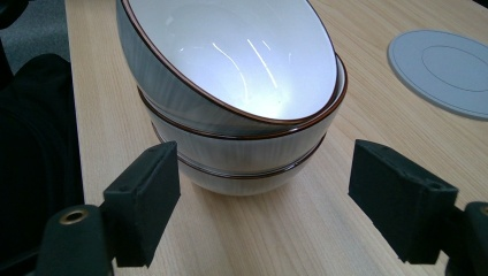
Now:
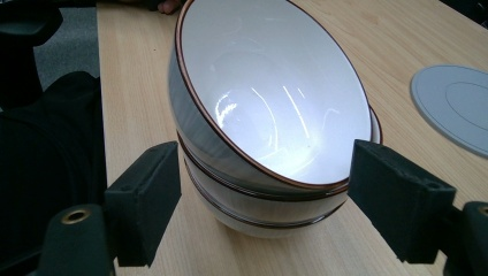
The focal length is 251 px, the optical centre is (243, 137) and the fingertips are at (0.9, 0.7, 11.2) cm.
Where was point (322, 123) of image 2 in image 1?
[290, 75]
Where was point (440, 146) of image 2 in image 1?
[417, 107]
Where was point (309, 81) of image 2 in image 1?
[275, 34]
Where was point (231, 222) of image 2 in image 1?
[209, 181]
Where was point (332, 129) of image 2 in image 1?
[300, 80]
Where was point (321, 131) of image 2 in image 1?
[290, 83]
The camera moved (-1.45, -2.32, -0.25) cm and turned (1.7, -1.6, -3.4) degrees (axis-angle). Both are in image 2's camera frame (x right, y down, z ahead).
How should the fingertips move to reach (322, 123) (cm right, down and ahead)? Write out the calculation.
Match in image 1: (290, 75)
Lens distortion: small
Without the rotation = (290, 75) rotated by (-1.7, 1.6, 3.4) degrees = (300, 86)
Disparity in y = 86 - 123 = -37 px
Pixels from centre = 86 - 137 = -51 px
Depth = (focal length * move down - pixels from centre * move ahead) / disparity = (251 * (-2.32) - (-51) * (-0.25)) / (-37) = (-582.32 - 12.75) / (-37) = -595.07 / (-37) = 16.1 cm
Right of the camera = (x - centre x) * depth / focal length = (322 - 243) * 16.1 / 251 = 5.1 cm
Down from the camera = (y - centre y) * depth / focal length = (123 - 137) * 16.1 / 251 = -0.9 cm
Offset = (right, down, depth) - fingertips = (5.1, -0.9, 16.1) - (0.9, 0.7, 11.2) = (4.2, -1.6, 4.9) cm
If I closed now, would that point be between the fingertips? no
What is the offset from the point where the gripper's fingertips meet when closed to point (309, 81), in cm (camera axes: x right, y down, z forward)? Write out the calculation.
Match in image 1: (275, 34)
Lens distortion: small
Without the rotation = (275, 34) rotated by (-1.7, 1.6, 3.4) degrees = (288, 44)
Disparity in y = 44 - 81 = -37 px
Pixels from centre = 44 - 137 = -93 px
Depth = (focal length * move down - pixels from centre * move ahead) / disparity = (251 * (-2.32) - (-93) * (-0.25)) / (-37) = (-582.32 - 23.25) / (-37) = -605.57 / (-37) = 16.4 cm
Right of the camera = (x - centre x) * depth / focal length = (309 - 243) * 16.4 / 251 = 4.3 cm
Down from the camera = (y - centre y) * depth / focal length = (81 - 137) * 16.4 / 251 = -3.7 cm
Offset = (right, down, depth) - fingertips = (4.3, -3.7, 16.4) - (0.9, 0.7, 11.2) = (3.4, -4.4, 5.2) cm
If I closed now, would that point be between the fingertips? no
